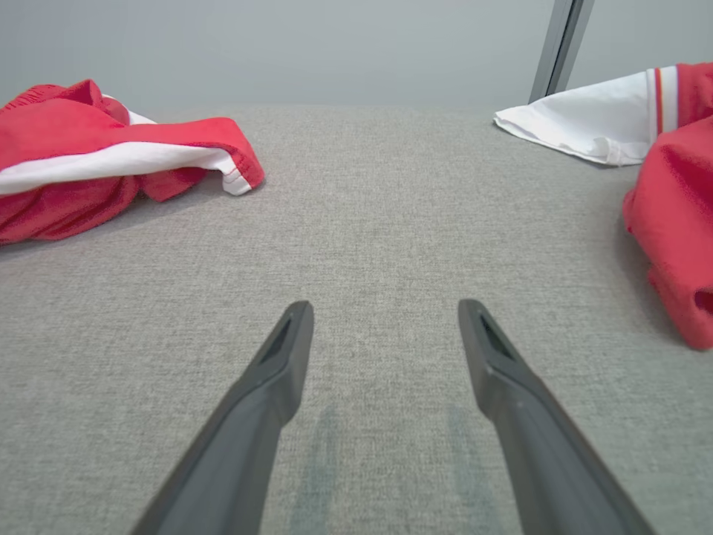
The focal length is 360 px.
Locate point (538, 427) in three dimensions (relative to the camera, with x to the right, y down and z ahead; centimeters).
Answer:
(3.3, 2.9, 6.1)

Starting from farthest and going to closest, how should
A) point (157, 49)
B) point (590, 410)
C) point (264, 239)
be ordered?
1. point (157, 49)
2. point (264, 239)
3. point (590, 410)

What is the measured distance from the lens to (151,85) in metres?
0.668

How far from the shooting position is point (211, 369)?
150 mm

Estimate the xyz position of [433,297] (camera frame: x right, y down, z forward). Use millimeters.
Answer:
(36, 14, 168)

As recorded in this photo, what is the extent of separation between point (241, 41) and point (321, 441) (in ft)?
2.218

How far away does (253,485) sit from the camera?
67 mm

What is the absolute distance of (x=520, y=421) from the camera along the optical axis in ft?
0.209

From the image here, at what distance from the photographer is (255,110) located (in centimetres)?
36.5

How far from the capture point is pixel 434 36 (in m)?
0.595

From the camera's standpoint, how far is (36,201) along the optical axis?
0.669 ft

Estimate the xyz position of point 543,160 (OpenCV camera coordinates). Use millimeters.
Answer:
(138, -79, 258)

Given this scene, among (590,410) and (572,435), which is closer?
(572,435)

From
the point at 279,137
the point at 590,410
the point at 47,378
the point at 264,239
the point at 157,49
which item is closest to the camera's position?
the point at 590,410

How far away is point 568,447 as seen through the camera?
56mm

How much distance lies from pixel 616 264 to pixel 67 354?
26.0 centimetres

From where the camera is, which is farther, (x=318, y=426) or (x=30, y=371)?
(x=30, y=371)

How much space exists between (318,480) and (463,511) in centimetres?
4.9

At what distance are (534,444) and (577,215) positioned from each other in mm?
188

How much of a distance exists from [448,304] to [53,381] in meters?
0.167

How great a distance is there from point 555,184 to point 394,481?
0.685 feet

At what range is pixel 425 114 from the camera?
0.345m

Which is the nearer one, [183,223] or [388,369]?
[388,369]
